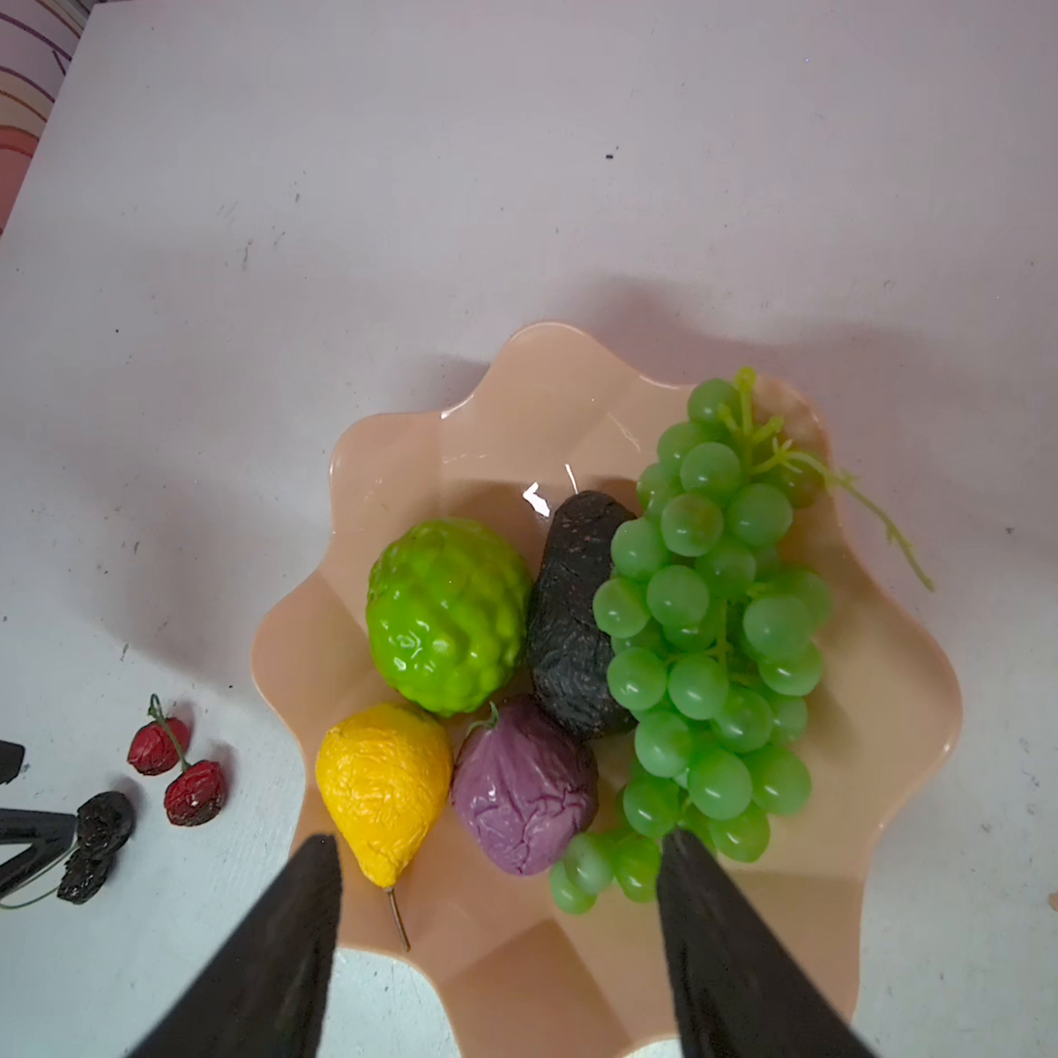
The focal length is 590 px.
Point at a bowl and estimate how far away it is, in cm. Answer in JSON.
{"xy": [547, 982], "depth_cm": 21.1}
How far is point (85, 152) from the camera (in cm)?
50.9
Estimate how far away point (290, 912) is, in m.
0.074
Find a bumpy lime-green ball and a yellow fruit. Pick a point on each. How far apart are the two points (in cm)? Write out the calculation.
Bumpy lime-green ball: pixel (447, 582), depth: about 22.0 cm
Yellow fruit: pixel (383, 765), depth: about 21.8 cm
Offset in the image plane: about 6.7 cm
Depth offset = 22.0 - 21.8 = 0.2 cm
Straight-line distance = sqrt(offset in the image plane^2 + depth offset^2) = sqrt(6.7^2 + 0.2^2) = 6.7 cm
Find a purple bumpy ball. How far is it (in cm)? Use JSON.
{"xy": [524, 787], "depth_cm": 21.2}
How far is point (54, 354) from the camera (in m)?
0.470
